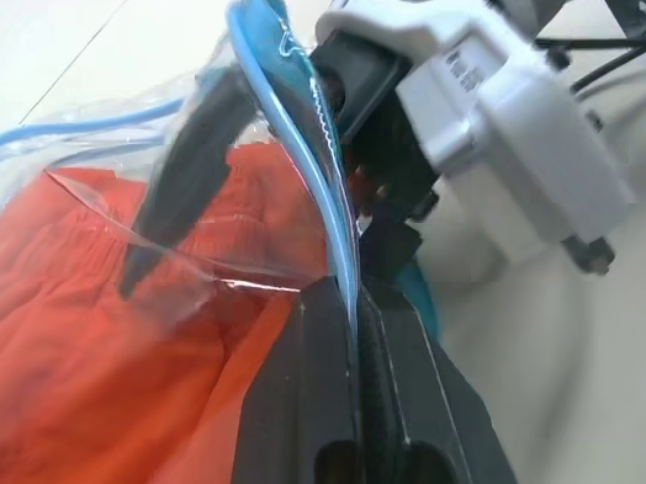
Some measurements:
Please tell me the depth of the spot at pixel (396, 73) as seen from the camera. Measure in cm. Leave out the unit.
12.4
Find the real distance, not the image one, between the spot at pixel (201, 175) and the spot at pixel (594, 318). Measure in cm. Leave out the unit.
16.9
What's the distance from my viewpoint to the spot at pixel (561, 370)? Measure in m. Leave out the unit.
0.187
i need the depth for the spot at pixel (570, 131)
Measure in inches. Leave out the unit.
3.7
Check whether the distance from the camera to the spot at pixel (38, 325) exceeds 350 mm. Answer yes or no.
no
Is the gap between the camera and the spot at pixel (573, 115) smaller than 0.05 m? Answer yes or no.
no
